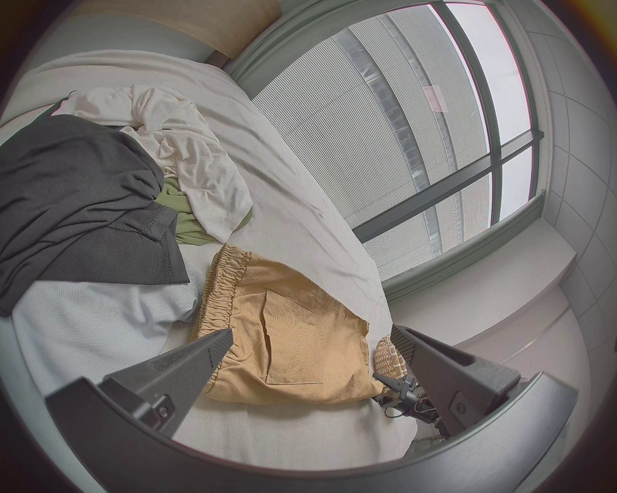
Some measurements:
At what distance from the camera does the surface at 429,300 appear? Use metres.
Estimated at 1.631 m.
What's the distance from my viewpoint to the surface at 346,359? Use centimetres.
30.7 cm from the camera.
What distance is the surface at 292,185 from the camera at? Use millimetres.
Close to 600 mm.
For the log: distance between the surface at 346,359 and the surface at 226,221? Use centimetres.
About 35.6 cm, straight-line.
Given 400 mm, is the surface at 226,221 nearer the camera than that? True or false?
true
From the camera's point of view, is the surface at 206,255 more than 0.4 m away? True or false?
false
